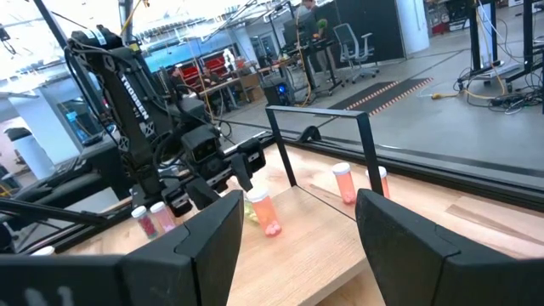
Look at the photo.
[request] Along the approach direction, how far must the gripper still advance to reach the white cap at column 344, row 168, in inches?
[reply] ~10.0 in
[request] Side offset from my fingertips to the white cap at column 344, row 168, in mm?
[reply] right by 86 mm
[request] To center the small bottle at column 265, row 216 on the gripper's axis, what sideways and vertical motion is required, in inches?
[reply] left by 0.9 in, down by 5.8 in
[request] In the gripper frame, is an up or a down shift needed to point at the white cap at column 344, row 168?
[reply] down
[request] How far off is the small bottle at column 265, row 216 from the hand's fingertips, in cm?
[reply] ~26.2 cm
